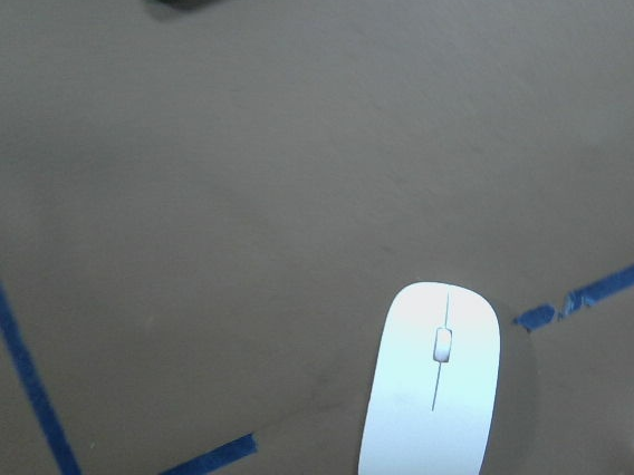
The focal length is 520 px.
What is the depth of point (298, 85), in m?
0.262
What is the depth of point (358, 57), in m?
0.262
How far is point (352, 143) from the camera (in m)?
0.262
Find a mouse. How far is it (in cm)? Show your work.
Position in the image: (430, 408)
Endpoints: (375, 374), (495, 394)
Size in pixels = √((495 - 375)² + (394 - 374)²) = 122 px
Real size ≈ 5.6 cm
Distance from the camera = focal length × real size / size in pixels = 520 × 5.6 / 122 = 23.9 cm
